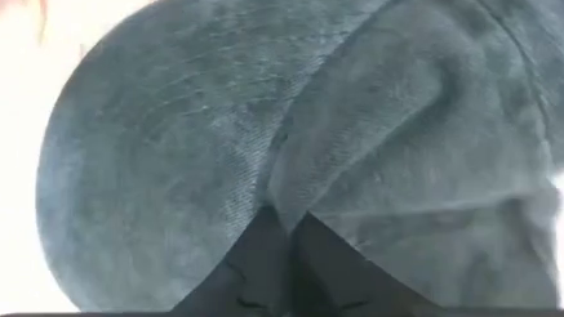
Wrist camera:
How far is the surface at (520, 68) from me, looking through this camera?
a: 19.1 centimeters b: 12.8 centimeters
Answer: b
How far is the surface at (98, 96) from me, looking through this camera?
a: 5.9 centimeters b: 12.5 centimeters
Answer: b
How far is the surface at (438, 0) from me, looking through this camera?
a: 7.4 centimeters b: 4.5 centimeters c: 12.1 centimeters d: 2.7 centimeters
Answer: c
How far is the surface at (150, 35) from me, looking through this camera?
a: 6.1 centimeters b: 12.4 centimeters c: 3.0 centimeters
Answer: b
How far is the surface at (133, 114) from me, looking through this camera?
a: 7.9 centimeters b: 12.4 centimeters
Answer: b
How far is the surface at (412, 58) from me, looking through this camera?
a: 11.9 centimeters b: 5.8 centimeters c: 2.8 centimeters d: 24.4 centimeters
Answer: a
